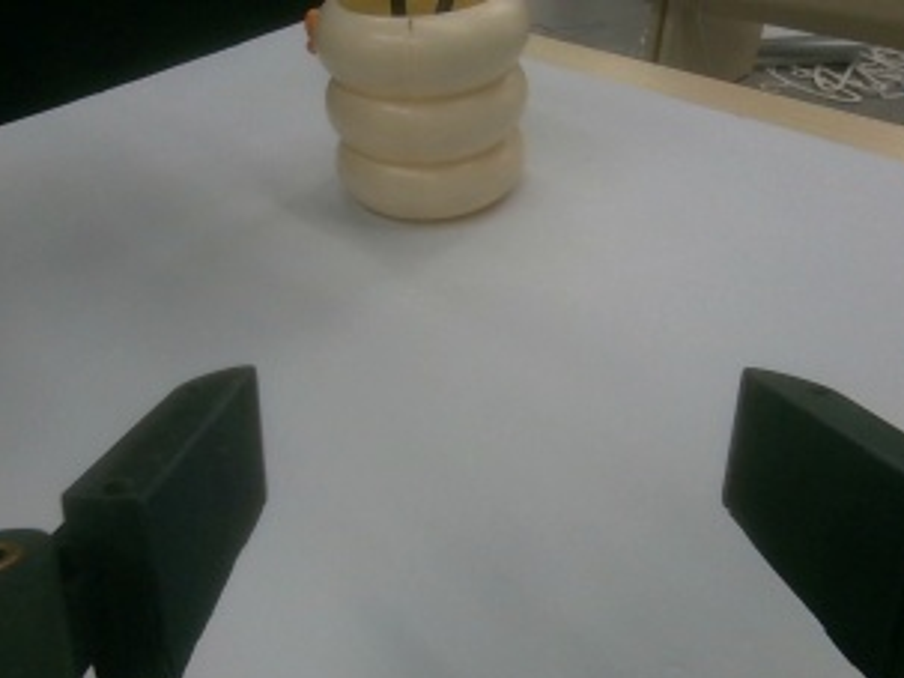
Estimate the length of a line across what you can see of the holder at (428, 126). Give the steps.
Real size ≈ 9.6 cm
Edges: (326, 110), (523, 110)
Size in pixels = 523 - 326 = 197 px
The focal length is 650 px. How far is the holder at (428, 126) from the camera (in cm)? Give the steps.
Distance from the camera = focal length · real size / size in pixels = 650 · 9.6 / 197 = 31.7 cm
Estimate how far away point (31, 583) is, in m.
0.058
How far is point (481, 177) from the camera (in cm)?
32.3
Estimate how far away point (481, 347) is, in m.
0.269
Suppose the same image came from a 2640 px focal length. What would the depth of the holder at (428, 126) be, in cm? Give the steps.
Distance from the camera = focal length · real size / size in pixels = 2640 · 9.6 / 197 = 128.6 cm
